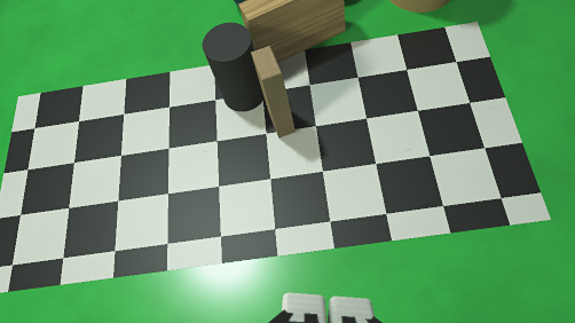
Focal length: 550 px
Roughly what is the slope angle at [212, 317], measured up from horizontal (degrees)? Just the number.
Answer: 0
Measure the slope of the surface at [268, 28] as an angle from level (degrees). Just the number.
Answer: 90
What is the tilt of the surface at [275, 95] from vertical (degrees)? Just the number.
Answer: 0
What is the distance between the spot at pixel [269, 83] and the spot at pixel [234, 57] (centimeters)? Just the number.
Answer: 4.5
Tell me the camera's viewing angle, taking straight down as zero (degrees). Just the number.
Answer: 27
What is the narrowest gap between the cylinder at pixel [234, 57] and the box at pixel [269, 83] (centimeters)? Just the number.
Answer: 1.3
